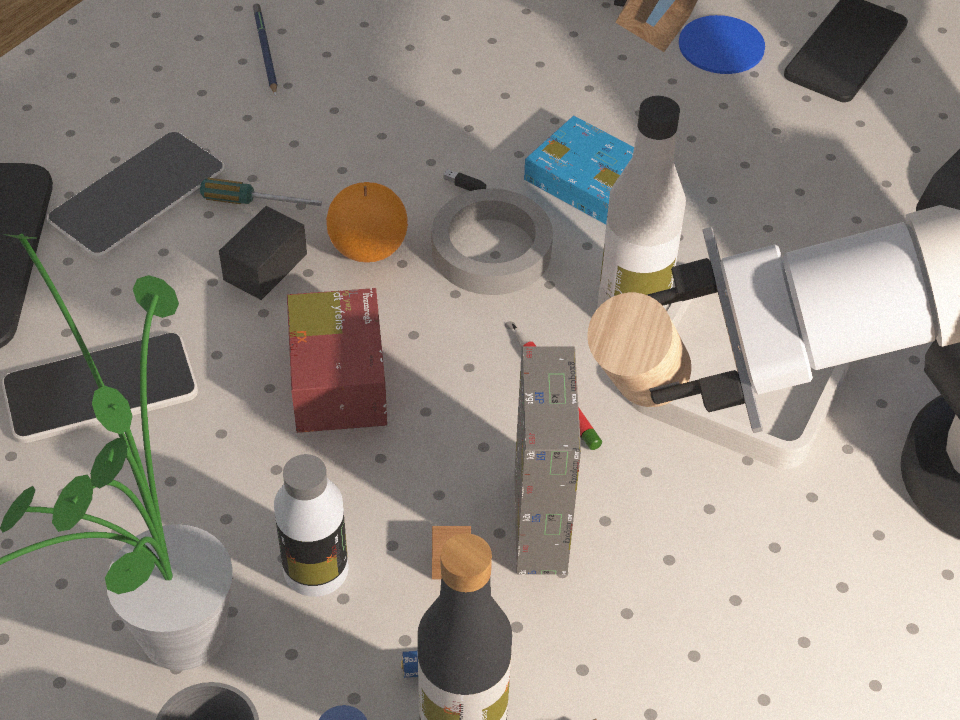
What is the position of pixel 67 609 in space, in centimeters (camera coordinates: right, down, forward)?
(-30.3, 18.3, 117.8)

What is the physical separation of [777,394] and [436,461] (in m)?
0.286

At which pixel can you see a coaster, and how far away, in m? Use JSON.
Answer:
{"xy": [721, 44], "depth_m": 1.591}

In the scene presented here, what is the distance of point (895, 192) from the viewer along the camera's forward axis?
146.8 centimetres

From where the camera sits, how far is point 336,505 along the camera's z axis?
1128 mm

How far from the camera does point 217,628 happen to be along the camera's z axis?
112.1 centimetres

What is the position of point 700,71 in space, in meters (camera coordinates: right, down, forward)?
(0.216, -0.282, 1.571)

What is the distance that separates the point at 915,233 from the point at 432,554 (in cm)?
45.0

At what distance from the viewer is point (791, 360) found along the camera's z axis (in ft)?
2.970

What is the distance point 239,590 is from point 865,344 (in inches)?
20.46

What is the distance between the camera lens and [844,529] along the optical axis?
123.4 centimetres

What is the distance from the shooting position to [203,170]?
4.790 ft

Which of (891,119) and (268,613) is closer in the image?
(268,613)

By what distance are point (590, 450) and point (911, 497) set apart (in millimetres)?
251

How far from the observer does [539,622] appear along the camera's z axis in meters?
1.177

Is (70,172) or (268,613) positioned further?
(70,172)

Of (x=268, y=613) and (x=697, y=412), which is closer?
(x=268, y=613)

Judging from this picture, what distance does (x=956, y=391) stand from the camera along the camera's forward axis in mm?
1172
